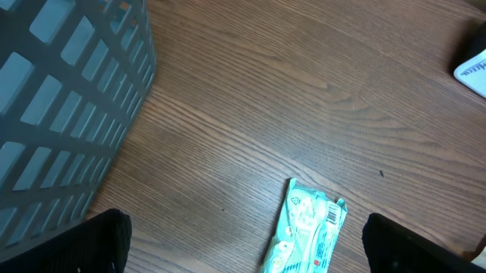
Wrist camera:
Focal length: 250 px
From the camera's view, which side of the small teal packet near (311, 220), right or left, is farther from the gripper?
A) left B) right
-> B) right
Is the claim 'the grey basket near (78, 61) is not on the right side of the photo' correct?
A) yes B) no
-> A) yes
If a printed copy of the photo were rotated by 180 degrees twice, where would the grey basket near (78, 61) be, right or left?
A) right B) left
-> B) left
